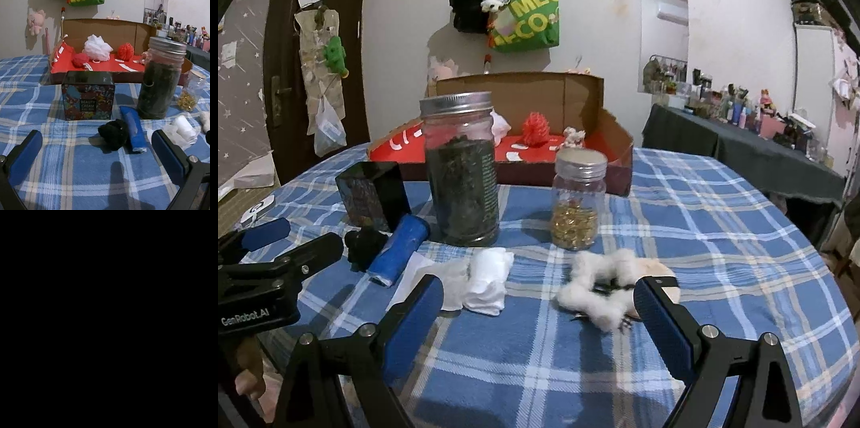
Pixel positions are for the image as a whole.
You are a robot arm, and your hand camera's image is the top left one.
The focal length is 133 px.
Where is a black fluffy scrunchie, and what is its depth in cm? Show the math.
Location: (113, 134)
Opposite edges: (104, 141), (127, 125)
Size in the image = √((127 − 104)² + (141 − 125)²) = 28 px
Physical size ≈ 3.3 cm
Depth = focal length × physical size ÷ size in the image = 133 × 3.3 ÷ 28 = 15.7 cm
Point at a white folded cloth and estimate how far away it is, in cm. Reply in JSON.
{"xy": [184, 130], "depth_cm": 16.3}
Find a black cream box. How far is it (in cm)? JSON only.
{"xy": [88, 101], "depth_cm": 17.6}
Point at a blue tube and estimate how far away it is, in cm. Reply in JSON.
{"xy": [134, 131], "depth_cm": 16.1}
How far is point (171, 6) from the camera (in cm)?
108.5
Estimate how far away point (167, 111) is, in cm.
22.1
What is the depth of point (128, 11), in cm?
113.1
